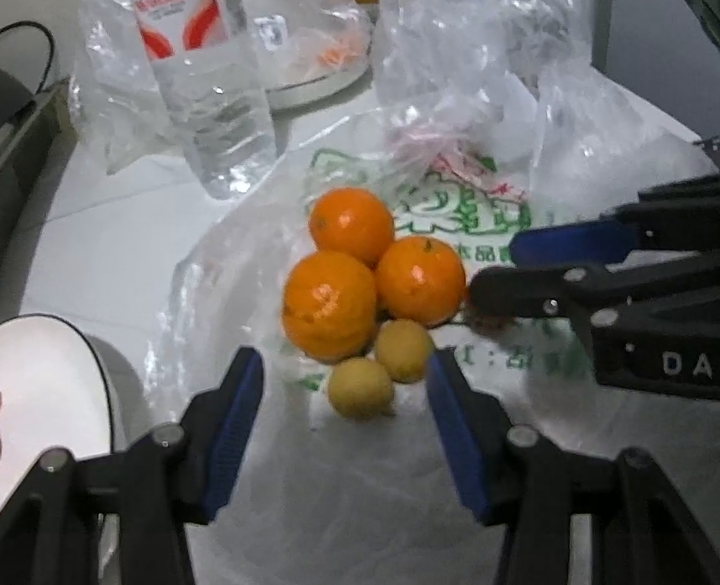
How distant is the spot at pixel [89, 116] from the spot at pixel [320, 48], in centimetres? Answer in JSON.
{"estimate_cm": 21.5}

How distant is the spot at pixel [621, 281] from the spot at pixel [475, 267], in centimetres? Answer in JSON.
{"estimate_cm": 11.4}

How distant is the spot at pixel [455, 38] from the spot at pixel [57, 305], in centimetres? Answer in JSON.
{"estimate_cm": 31.1}

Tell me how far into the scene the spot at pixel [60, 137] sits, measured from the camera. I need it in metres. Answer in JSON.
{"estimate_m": 0.419}

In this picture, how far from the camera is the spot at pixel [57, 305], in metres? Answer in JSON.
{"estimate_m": 0.220}

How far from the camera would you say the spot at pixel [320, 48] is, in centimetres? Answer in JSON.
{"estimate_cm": 30.4}

